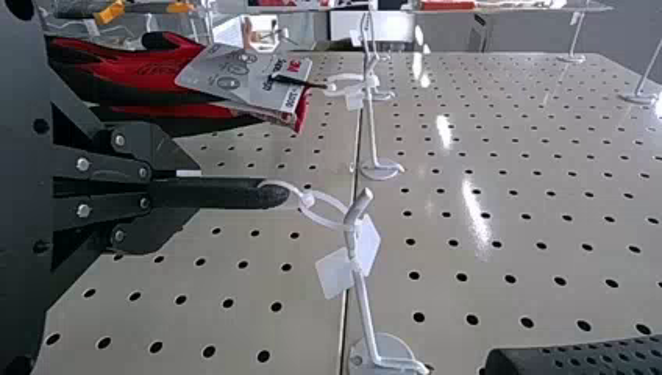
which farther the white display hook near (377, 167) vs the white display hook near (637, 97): the white display hook near (637, 97)
